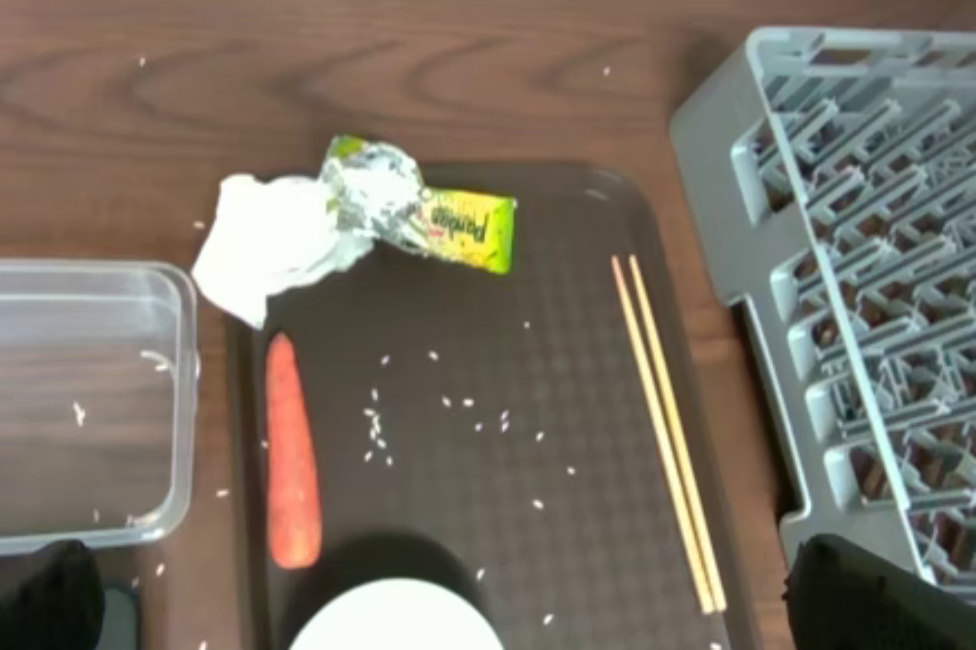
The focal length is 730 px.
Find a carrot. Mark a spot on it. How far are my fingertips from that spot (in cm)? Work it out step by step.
Where the fingertips would meet: at (440, 574), depth ≈ 9.5 cm
Carrot: at (295, 514), depth ≈ 39.2 cm
Ahead = object depth - fingertip depth = 39.2 - 9.5 = 29.7 cm
Right of the fingertips ≈ -8.1 cm
Down from the fingertips ≈ 7.3 cm
Total distance = √(ahead² + right² + down²) = √(29.7² + (-8.1)² + 7.3²) = 31.6 cm
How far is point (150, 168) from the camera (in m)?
0.476
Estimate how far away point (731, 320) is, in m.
0.525
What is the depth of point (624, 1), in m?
0.614
